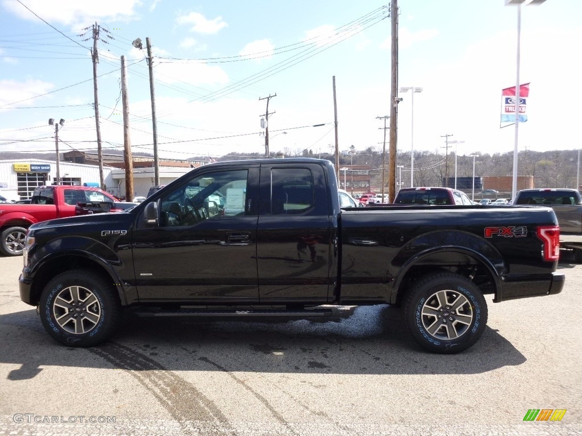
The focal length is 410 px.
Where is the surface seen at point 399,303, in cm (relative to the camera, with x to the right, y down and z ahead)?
(123, 96, 466)

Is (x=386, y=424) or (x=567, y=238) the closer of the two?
(x=386, y=424)

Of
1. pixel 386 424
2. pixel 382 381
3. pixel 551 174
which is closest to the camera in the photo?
pixel 386 424

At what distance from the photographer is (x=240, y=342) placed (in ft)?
15.4

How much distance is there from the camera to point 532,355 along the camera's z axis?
4.25 m

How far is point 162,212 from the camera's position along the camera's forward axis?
4.35 meters

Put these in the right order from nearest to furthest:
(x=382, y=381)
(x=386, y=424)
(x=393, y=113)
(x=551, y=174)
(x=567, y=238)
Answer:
(x=386, y=424), (x=382, y=381), (x=567, y=238), (x=393, y=113), (x=551, y=174)

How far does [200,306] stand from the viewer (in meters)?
4.45

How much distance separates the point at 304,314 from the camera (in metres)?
4.30

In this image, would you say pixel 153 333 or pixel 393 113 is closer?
pixel 153 333

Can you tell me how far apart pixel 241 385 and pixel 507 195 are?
262 feet

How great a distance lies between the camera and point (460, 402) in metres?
3.32

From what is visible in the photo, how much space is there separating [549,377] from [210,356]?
322cm

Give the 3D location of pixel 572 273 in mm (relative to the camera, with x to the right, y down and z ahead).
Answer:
(5744, 1144, 8445)

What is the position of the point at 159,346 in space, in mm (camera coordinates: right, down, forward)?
(-1451, 1426, 4578)

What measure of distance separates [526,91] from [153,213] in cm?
1834

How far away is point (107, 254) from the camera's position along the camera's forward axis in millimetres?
4367

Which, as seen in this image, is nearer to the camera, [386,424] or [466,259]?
[386,424]

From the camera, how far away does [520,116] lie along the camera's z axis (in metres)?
17.6

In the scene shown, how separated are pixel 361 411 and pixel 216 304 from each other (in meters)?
1.92

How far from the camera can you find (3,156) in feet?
163

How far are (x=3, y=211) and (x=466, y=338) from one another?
11.2m

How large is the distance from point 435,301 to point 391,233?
2.82 feet
